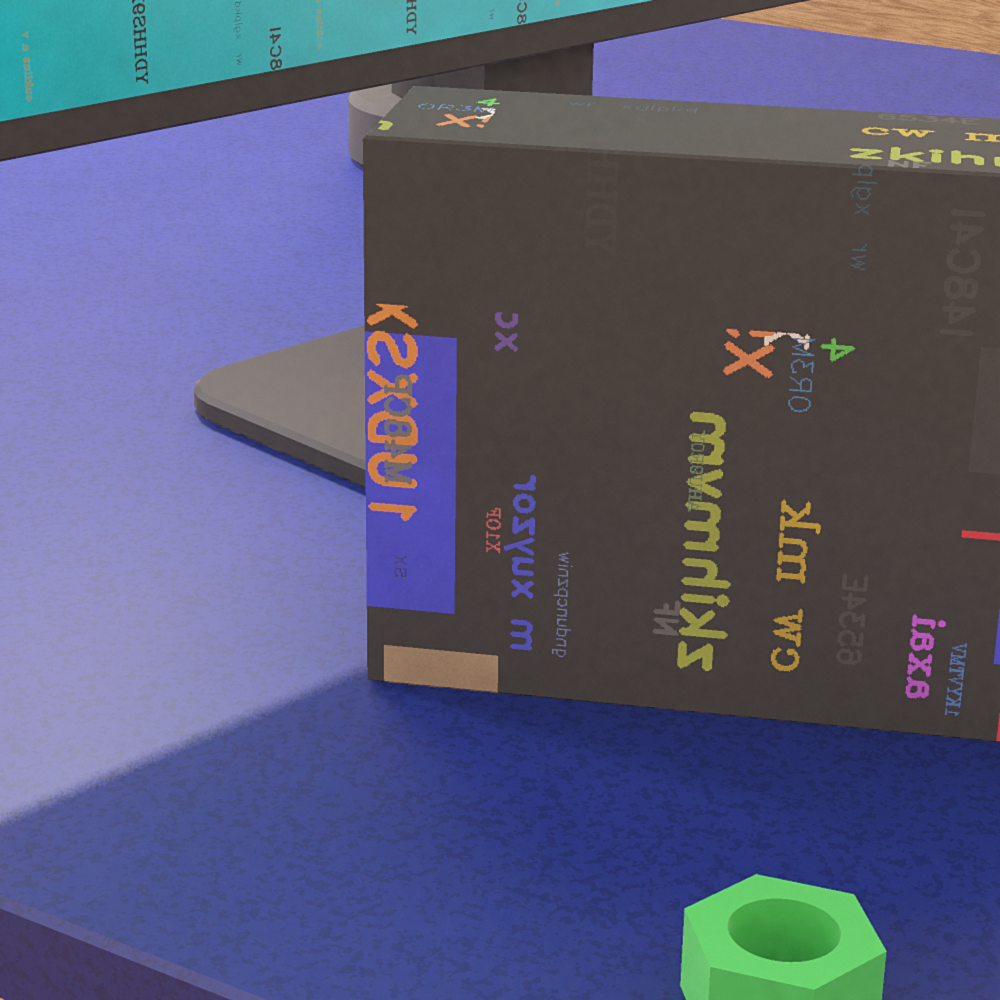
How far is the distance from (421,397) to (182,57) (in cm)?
15.2

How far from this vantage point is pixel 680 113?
608mm

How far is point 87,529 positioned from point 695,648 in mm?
220

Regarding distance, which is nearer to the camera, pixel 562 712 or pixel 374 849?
pixel 374 849

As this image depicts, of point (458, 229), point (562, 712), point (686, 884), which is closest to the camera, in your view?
point (686, 884)

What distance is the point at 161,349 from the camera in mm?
895

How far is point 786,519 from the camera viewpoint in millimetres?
600

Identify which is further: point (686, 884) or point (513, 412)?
point (513, 412)

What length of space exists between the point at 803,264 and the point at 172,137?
68.6 centimetres

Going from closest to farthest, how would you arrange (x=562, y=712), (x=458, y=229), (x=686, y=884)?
(x=686, y=884)
(x=458, y=229)
(x=562, y=712)

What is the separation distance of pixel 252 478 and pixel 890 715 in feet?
0.837

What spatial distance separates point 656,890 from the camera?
21.48 inches

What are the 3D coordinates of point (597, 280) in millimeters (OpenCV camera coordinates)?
(25, -56, 584)

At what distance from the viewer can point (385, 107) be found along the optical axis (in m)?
1.121

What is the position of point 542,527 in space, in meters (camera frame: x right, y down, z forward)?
(0.011, 0.007, 0.614)

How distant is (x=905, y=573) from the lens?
60.0 centimetres

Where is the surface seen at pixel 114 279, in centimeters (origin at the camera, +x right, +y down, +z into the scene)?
(-16.4, -9.4, 97.6)

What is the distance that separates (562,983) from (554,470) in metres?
0.150

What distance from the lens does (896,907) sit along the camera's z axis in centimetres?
54.1

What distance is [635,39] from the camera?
4.743 feet

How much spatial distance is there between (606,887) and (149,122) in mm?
279

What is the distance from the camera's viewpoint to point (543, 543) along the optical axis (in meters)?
0.615
